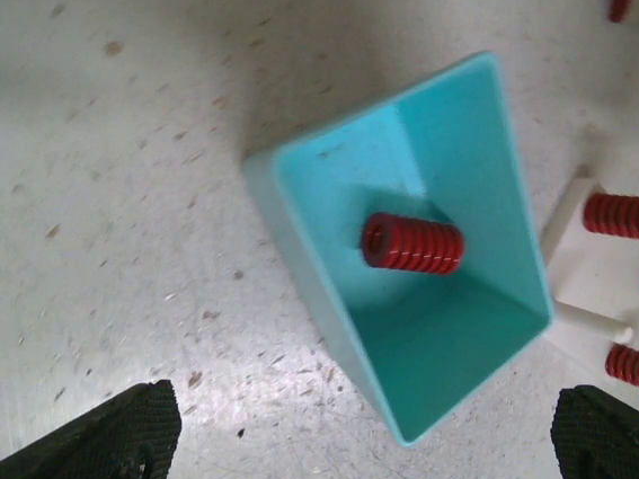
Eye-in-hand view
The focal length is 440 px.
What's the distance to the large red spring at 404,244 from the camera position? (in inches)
Around 8.7 in.
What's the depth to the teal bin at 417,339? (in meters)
Around 0.254 m.
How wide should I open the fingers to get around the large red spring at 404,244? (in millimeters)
Around 26 mm.
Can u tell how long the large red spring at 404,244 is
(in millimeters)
Around 56 mm.
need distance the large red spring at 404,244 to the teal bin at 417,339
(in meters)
Around 0.065 m.
